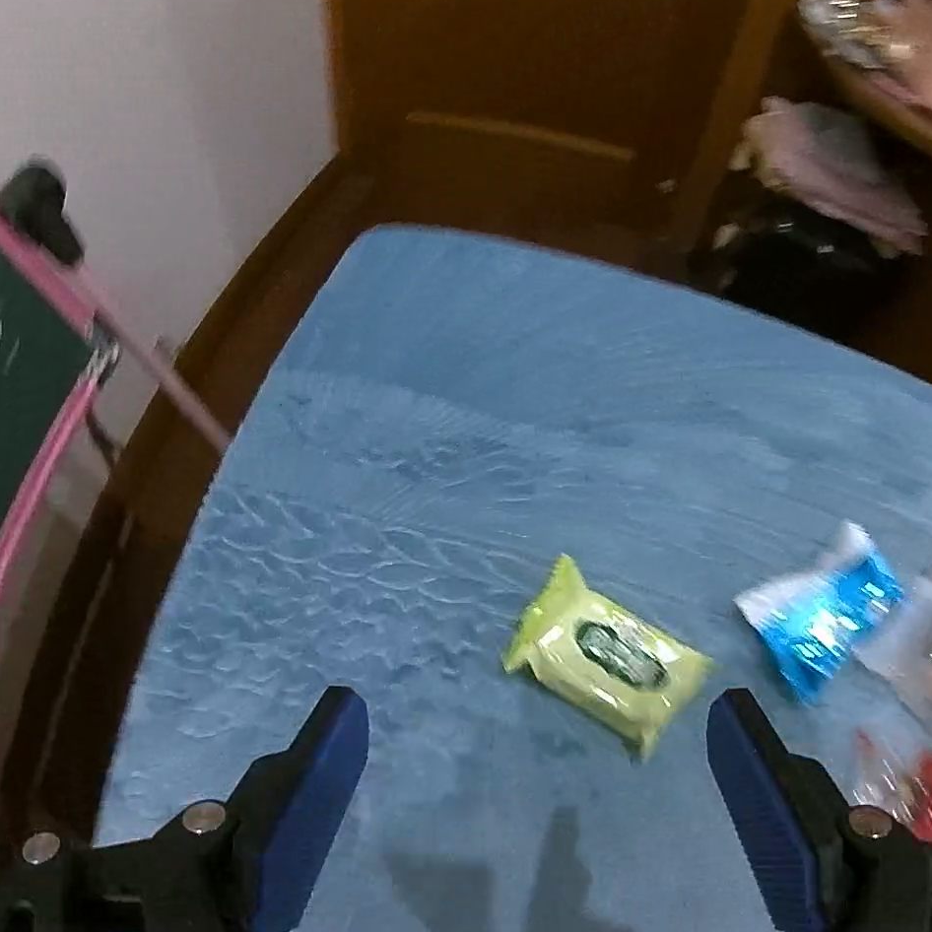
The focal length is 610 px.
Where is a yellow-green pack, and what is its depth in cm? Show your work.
Pixel: (605, 651)
Opposite edges: (528, 608), (681, 704)
Span in the image = √((681 − 528)² + (704 − 608)²) = 181 px
Actual span ≈ 6.7 cm
Depth = focal length × actual span / span in the image = 610 × 6.7 / 181 = 22.6 cm
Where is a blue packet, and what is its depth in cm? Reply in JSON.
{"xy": [823, 607], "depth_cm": 22.7}
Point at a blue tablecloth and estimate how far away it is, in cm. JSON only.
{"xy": [496, 488], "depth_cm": 25.2}
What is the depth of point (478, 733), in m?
0.21
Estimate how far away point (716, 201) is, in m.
1.17
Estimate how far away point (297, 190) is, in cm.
115.1
